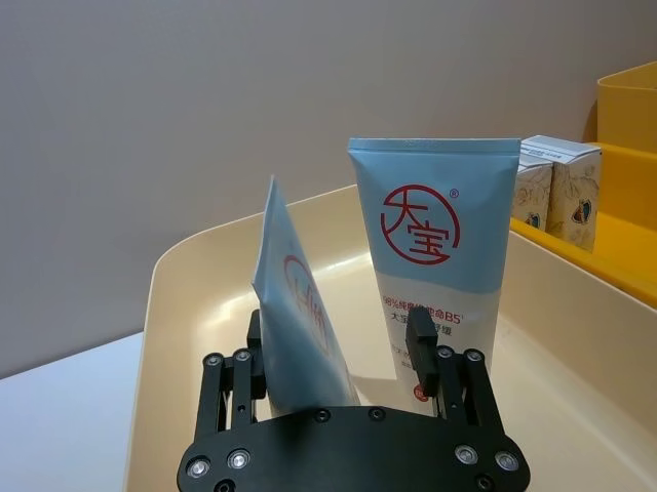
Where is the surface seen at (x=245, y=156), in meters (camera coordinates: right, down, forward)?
(-0.073, -0.081, 0.359)

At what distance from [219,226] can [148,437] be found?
0.214 meters

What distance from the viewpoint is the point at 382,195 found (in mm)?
183

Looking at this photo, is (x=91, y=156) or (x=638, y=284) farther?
(x=91, y=156)

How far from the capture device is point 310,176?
0.386 metres

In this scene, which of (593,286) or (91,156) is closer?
(593,286)

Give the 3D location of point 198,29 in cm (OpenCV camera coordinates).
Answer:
(-9.9, -16.8, 30.8)

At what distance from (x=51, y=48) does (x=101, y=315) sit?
225mm

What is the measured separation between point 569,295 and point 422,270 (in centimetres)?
11.0

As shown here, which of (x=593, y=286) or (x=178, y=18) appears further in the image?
(x=178, y=18)

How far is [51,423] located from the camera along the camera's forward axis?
0.310 meters

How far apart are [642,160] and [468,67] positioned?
0.176 meters

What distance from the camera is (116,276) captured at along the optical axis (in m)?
0.366

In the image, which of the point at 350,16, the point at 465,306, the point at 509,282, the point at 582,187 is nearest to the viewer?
the point at 465,306

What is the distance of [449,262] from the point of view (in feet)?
0.577

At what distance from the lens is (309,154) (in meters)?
0.377

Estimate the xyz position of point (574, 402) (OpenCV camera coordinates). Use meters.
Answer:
(0.146, 0.092, 0.237)

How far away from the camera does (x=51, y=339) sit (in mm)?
370

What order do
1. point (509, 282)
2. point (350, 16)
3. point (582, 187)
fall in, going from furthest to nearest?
point (350, 16) → point (582, 187) → point (509, 282)

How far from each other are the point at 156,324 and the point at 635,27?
21.89 inches

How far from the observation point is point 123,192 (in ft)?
1.110

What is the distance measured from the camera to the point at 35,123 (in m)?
0.298

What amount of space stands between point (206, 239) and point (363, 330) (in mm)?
164
